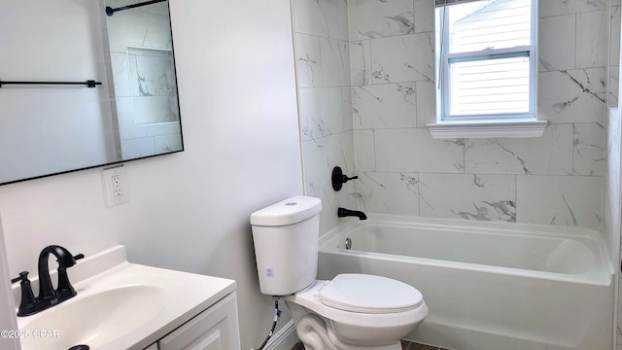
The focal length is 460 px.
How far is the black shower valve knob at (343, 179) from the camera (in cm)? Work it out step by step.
Edge pixels: (331, 178), (358, 178)
Actual span ~ 18.7 cm
Apparent span = 358 - 331 = 27 px
Distance from the camera = focal length * actual span / apparent span = 460 * 18.7 / 27 = 318.6 cm
